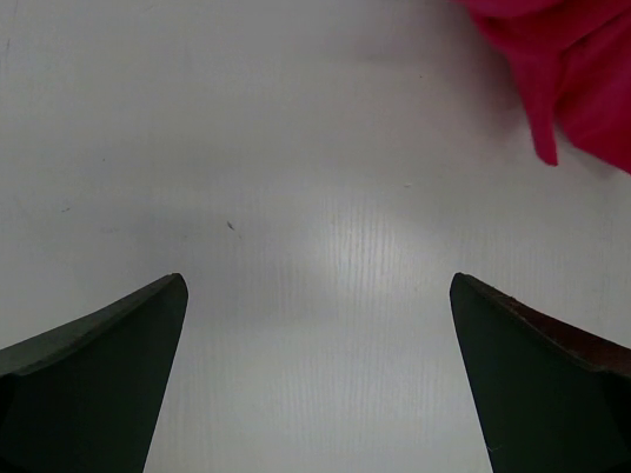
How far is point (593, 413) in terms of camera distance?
2.81 inches

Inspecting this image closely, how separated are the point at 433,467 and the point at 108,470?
1.042 feet

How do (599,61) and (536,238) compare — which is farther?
(536,238)

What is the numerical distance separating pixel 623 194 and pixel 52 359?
1.359 ft

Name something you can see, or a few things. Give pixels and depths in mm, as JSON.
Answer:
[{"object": "crimson shirt", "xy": [584, 47], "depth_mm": 298}]

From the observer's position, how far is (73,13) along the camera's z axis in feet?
1.042

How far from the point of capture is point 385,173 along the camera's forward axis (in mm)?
344

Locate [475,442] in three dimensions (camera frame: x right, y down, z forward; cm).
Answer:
(12.4, 16.1, 35.8)

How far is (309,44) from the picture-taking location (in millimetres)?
335

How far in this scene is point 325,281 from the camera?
341mm

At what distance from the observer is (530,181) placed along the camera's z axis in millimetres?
357

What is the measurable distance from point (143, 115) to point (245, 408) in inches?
8.76

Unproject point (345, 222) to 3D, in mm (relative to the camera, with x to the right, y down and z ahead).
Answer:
(22, -10, 342)

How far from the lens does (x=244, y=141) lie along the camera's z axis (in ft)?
1.091

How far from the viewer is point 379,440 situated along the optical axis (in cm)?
34.9

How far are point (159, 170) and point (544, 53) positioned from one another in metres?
0.266
